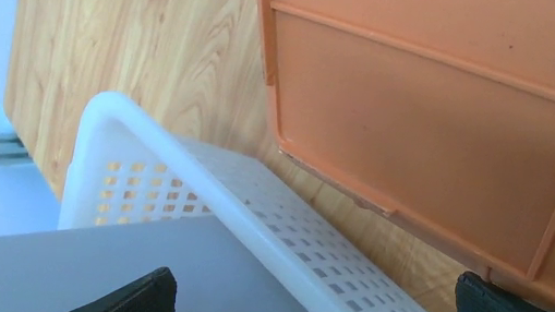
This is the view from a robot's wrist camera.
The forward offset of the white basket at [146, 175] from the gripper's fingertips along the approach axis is 11.6 centimetres.
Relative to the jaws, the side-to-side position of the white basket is 10.3 centimetres to the left.
